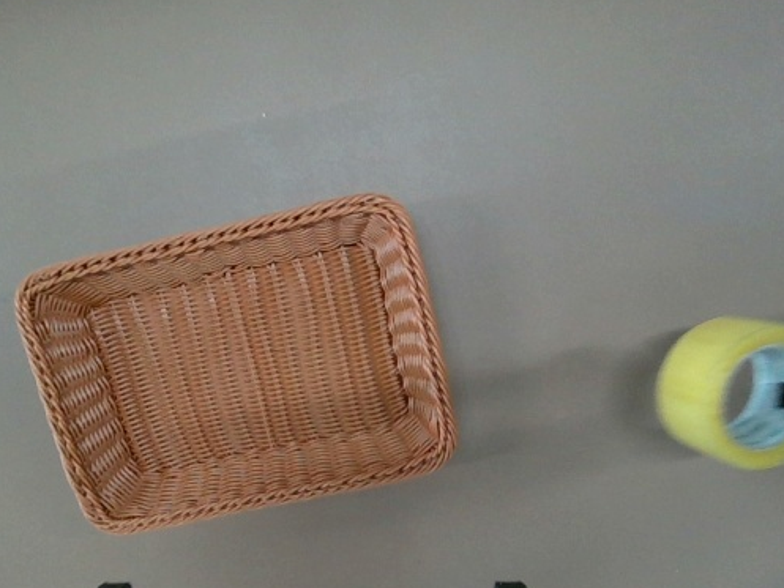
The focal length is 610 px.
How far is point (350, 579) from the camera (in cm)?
61.9
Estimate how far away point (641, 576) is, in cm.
61.4
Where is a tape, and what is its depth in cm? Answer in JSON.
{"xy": [743, 393], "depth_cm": 58.0}
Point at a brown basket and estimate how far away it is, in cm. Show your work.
Pixel: (235, 360)
Endpoints: (47, 415), (435, 323)
Size in the image = √((435 - 47)² + (415 - 323)²) = 399 px
Real size ≈ 34.5 cm
Depth = focal length · real size / size in the image = 610 · 34.5 / 399 = 52.7 cm
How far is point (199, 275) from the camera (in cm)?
55.9
